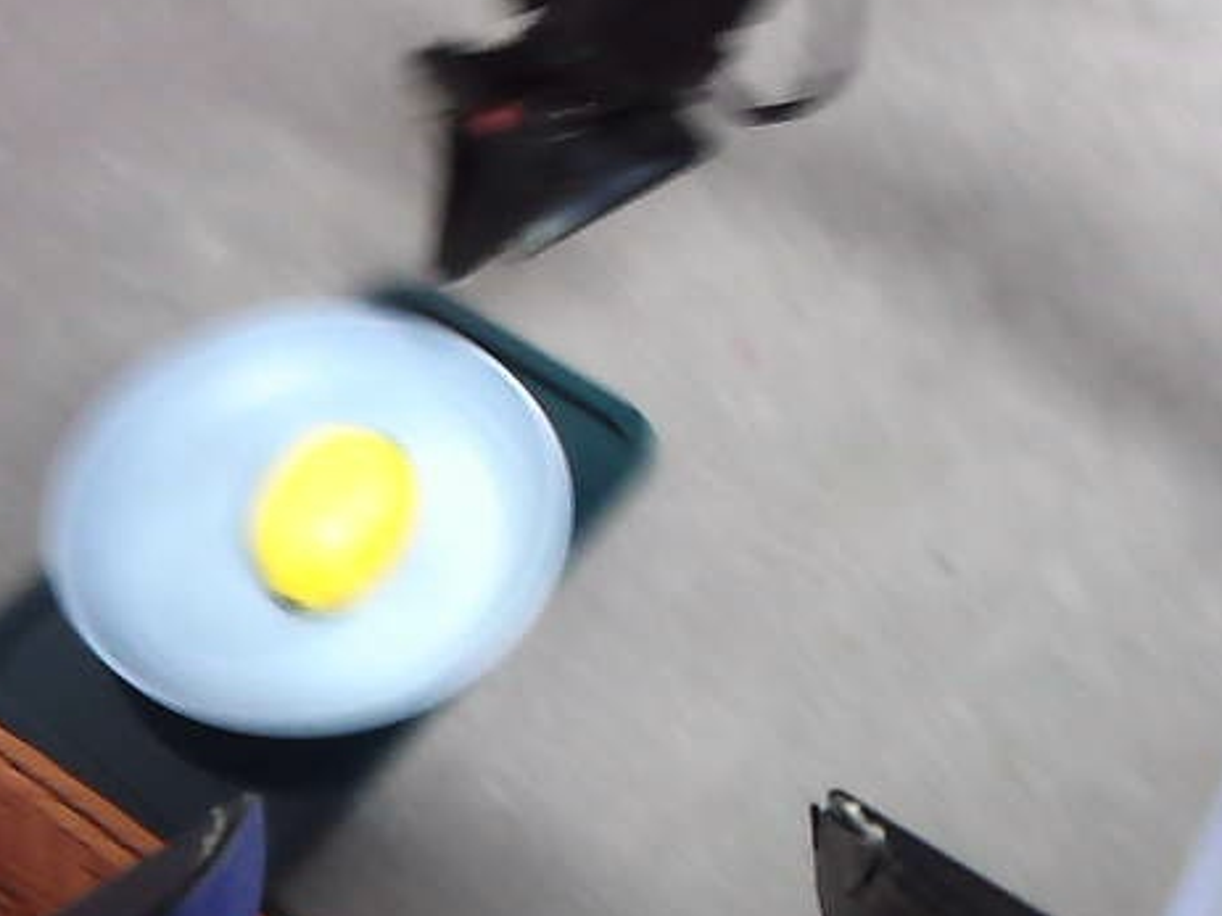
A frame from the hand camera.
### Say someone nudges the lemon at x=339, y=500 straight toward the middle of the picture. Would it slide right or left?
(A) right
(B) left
(A) right

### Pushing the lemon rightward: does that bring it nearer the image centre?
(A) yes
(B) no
(A) yes

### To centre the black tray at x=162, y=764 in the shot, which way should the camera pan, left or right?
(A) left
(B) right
(A) left

